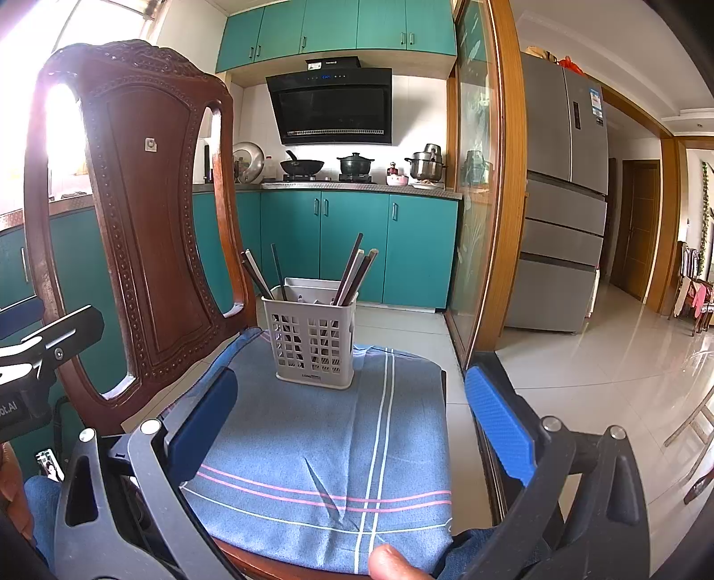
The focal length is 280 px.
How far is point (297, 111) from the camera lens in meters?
1.73

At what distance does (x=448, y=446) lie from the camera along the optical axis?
1.009ft

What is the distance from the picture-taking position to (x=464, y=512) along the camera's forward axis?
20.68 inches

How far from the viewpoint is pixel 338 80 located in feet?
4.90

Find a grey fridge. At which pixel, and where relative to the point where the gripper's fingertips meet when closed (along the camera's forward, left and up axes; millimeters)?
(562,214), offset (1125, -1269, 484)

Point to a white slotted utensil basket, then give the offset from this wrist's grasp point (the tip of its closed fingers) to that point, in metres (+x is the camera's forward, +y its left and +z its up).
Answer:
(315, 341), offset (0.286, 0.058, -0.045)

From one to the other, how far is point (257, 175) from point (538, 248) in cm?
184.1

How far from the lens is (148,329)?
28.8 cm

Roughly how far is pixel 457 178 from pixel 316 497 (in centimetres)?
188.2

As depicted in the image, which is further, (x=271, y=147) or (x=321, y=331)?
(x=271, y=147)

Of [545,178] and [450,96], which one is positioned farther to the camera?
[450,96]

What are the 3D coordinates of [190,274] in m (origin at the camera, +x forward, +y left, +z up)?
(0.373, 0.250, 0.022)

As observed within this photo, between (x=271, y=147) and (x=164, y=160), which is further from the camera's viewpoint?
(x=271, y=147)

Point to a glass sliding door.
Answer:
(475, 201)

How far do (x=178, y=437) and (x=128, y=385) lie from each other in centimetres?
30.5

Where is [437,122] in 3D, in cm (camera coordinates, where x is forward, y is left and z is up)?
(182.1, -67.5, 132.3)

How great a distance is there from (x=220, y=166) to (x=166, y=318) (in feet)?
0.95

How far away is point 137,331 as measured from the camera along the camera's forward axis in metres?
0.27

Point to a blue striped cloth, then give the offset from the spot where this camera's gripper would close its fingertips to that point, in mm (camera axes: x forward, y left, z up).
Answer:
(330, 446), offset (183, 28, -167)

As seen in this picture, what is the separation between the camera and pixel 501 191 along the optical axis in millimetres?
905

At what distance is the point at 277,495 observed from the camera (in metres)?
0.23
